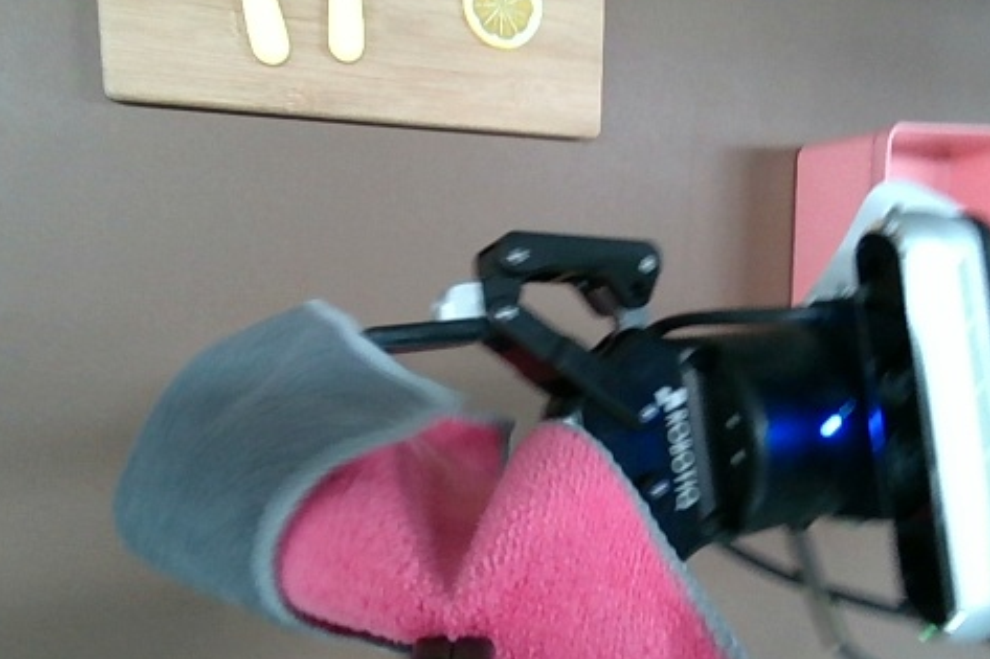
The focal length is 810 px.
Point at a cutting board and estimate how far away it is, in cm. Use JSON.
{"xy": [172, 26], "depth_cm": 43.8}
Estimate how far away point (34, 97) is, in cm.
43.2
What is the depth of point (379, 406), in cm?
17.9
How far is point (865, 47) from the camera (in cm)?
71.9
